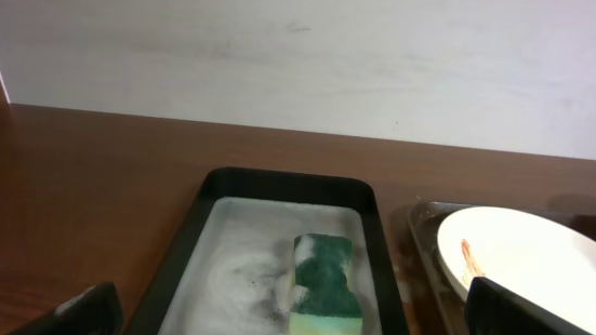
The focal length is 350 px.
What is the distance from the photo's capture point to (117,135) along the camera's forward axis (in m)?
0.55

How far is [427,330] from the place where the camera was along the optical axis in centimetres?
28.8

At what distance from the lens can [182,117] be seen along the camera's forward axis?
24.77 inches

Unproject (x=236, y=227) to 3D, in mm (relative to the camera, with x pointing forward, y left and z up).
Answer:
(376, 66, -64)

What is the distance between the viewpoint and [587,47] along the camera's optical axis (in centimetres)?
53.6

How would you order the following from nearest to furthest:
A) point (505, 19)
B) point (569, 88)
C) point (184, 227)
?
point (184, 227), point (505, 19), point (569, 88)

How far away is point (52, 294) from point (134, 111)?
411mm

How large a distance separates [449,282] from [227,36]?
46.6cm

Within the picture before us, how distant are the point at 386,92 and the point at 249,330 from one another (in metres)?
0.45

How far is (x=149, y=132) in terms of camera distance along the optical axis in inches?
22.53

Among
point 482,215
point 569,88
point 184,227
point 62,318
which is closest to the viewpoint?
point 62,318

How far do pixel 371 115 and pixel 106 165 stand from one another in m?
0.42

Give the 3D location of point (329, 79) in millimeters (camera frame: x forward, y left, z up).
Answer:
(582, -51, 145)

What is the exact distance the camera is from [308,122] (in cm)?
62.2

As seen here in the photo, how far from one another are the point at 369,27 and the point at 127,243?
1.465 ft

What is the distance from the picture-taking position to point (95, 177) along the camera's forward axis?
1.455 ft

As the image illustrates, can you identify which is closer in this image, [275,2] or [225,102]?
[275,2]

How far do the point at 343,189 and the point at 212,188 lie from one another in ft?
0.50

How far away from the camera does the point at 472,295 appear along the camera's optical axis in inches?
3.68

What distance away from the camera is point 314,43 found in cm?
55.6

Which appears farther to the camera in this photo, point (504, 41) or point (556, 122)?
point (556, 122)

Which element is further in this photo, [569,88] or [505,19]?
[569,88]

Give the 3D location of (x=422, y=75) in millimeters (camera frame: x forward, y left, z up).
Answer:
(570, -201, 149)
